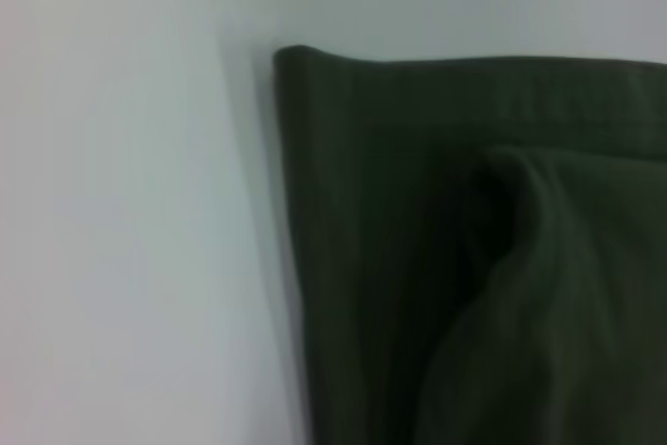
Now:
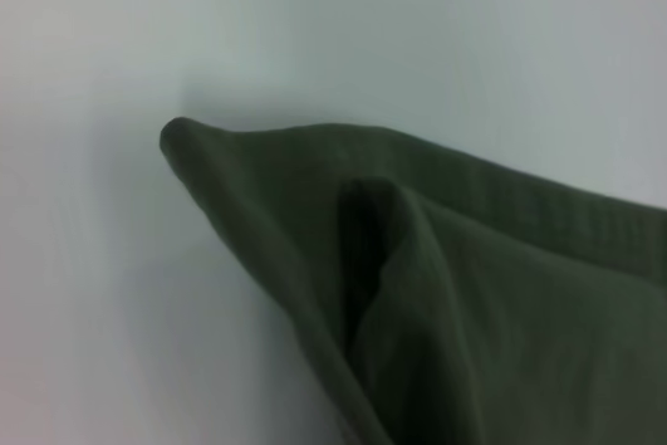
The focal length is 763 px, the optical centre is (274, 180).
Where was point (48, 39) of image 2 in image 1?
out of view
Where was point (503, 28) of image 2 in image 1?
out of view
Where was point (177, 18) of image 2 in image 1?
out of view
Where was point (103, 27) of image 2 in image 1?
out of view
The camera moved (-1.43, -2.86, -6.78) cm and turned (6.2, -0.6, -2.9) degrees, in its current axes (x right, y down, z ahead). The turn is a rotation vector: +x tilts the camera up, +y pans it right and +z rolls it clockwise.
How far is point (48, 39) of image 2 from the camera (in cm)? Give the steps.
In image 1: out of view, so can't triangulate
Estimated depth ≈ 25.0 cm
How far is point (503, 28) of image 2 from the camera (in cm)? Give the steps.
In image 1: out of view, so can't triangulate
Estimated depth ≈ 35.2 cm
